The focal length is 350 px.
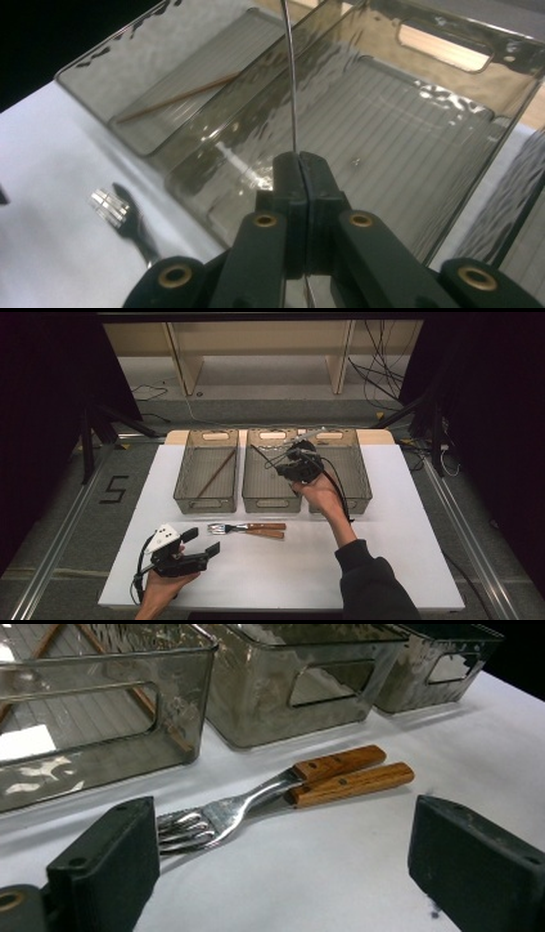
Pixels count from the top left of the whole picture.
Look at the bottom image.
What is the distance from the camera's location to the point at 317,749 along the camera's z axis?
274 millimetres

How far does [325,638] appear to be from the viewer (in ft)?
1.15

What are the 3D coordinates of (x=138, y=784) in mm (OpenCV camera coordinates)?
(-79, 4, 199)

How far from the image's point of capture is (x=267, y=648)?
0.20 m

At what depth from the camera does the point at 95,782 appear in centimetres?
18.3

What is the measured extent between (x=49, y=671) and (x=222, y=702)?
0.12 metres

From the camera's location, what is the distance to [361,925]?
166 millimetres

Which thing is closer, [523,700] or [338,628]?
[338,628]

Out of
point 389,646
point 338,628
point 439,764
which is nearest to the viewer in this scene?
point 389,646

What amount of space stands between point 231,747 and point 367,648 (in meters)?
0.12

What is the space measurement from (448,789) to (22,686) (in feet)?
0.92

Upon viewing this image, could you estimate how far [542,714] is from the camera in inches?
18.48

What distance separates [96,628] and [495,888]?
0.35 meters

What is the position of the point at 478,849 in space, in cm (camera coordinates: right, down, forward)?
(4.3, 1.5, 7.4)

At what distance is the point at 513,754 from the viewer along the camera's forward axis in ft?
1.17

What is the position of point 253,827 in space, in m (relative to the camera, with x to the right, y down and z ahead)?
(-0.011, 0.028, 0.196)

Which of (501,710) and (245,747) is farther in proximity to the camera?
(501,710)

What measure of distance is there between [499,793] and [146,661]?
0.936 ft

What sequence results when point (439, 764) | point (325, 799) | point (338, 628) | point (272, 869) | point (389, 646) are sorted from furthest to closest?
point (338, 628)
point (439, 764)
point (389, 646)
point (325, 799)
point (272, 869)

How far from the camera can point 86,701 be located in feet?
0.79

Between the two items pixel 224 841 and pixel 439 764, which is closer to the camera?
pixel 224 841

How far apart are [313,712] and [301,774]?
7.4 cm

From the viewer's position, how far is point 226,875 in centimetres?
16.8
